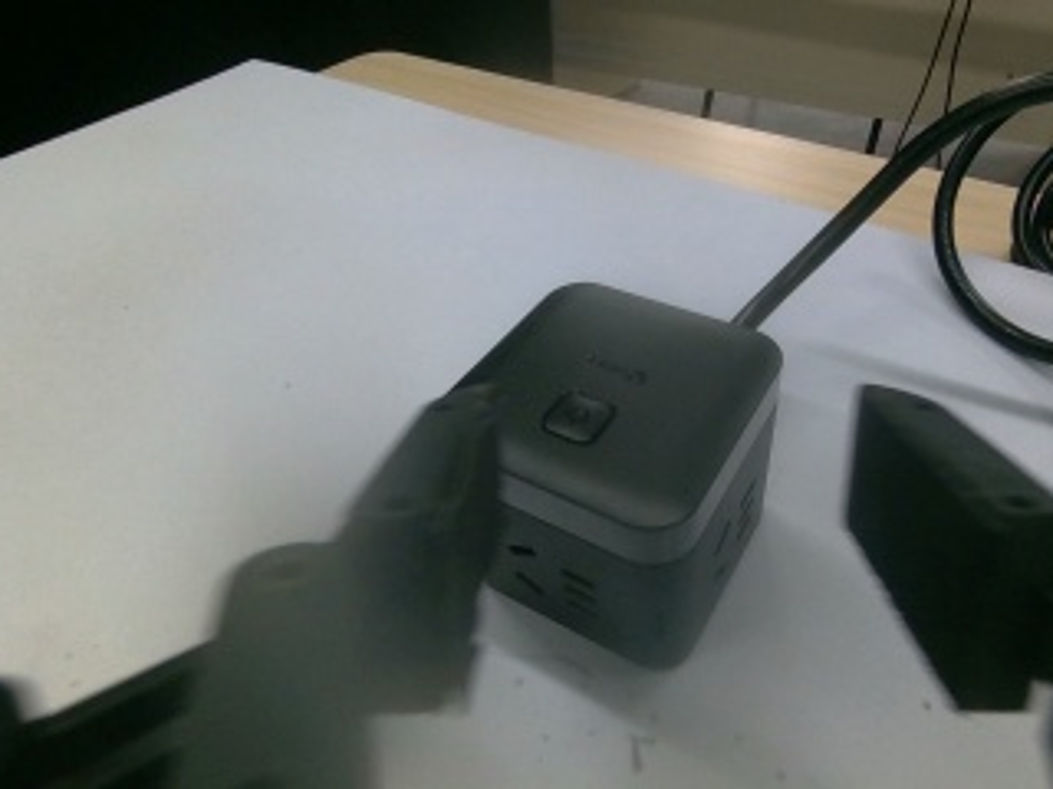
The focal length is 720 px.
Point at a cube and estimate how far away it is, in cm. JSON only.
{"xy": [643, 445], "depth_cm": 13.7}
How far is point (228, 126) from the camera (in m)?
0.404
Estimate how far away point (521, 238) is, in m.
0.299
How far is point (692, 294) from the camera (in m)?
0.263
